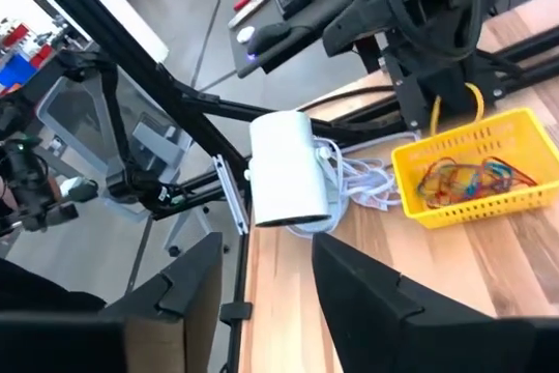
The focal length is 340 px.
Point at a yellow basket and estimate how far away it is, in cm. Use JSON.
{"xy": [508, 136], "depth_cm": 41.1}
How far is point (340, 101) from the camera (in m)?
0.663
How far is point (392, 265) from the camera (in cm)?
43.0
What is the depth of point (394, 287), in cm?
6.7
